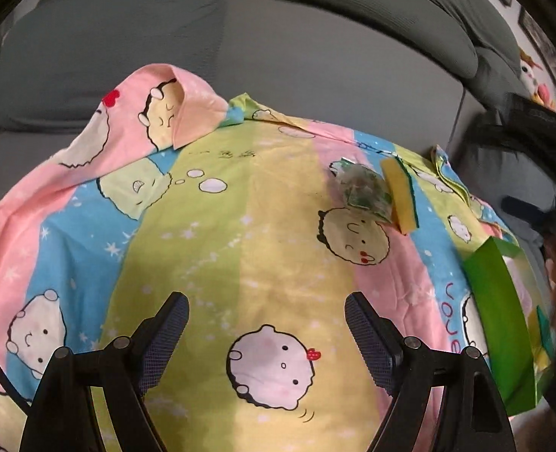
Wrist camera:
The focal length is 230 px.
- From this vantage point, how far off is pixel <453, 349> (inches)?
- About 7.5 inches.
- From this vantage point, how far off is pixel <420, 279> (inches)?
- About 9.9 inches.
- From this vantage point, how far off is pixel <394, 143> (inches)?
- About 21.8 inches.
- From this vantage point, how far off is pixel <413, 388> (inches)?
- About 1.9 inches.
- From this vantage point, how far off is pixel <422, 105> (inches)?
- About 20.0 inches.
- From this vantage point, how far off is pixel <283, 181> (inches)?
- About 12.9 inches.
- Pixel <374, 287> is how far from the camera (inches)?
- I'd estimate 9.2 inches.
- Straight-line distance, pixel <283, 181> to pixel <420, 279> (inches)?
- About 9.0 inches apart.
